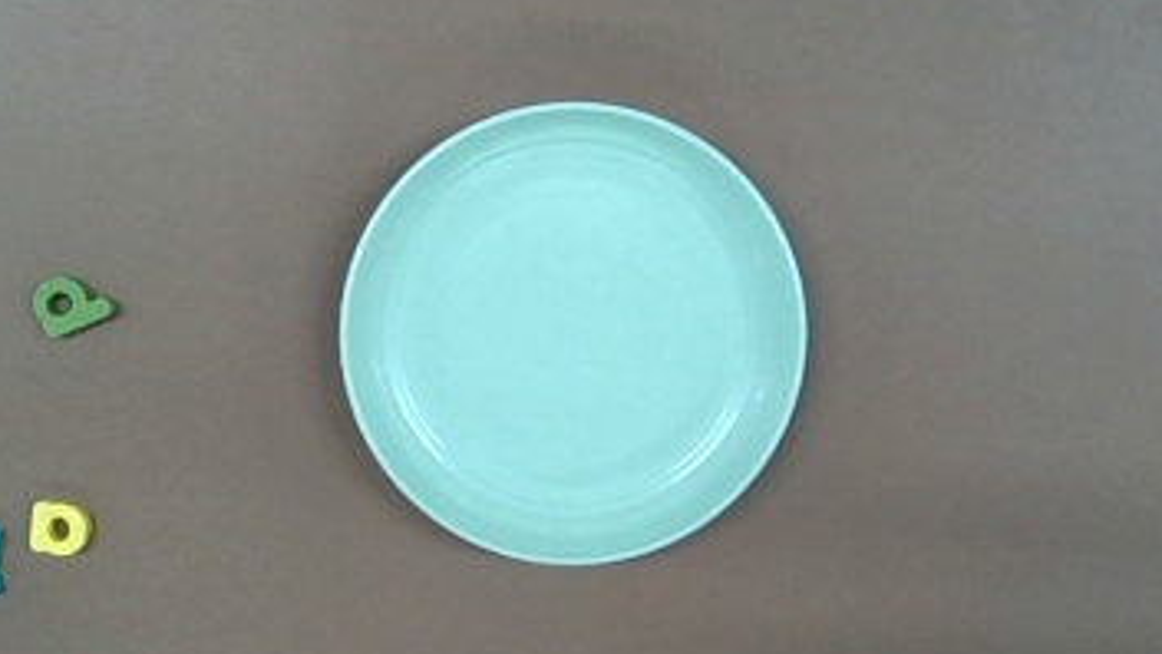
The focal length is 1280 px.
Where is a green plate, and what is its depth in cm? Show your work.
Pixel: (572, 295)
Endpoints: (341, 333), (807, 333)
Size in pixels = 807 - 341 = 466 px
True size ~ 19.8 cm
Distance = focal length * true size / size in pixels = 1280 * 19.8 / 466 = 54.4 cm
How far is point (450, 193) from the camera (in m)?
0.543
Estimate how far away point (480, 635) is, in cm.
58.9
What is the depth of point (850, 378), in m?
0.568
